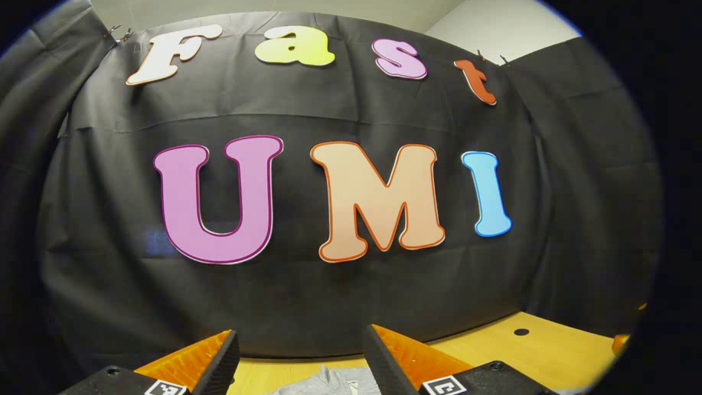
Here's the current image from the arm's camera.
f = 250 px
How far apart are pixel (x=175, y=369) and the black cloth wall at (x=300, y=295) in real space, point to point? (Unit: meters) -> About 0.496 m
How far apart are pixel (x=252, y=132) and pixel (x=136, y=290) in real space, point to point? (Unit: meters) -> About 0.533 m
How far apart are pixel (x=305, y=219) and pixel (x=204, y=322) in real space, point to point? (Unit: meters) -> About 0.388 m
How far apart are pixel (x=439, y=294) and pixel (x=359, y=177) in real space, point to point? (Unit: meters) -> About 0.407 m
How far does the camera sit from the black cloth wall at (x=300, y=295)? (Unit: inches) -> About 20.6 in
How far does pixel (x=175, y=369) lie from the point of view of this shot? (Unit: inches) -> About 2.4 in
